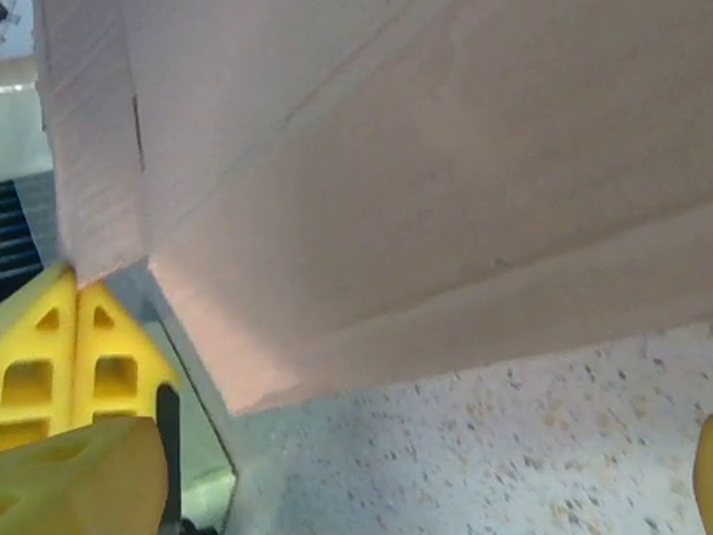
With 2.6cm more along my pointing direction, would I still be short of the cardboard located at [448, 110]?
nope
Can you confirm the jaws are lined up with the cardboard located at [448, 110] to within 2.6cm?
nope
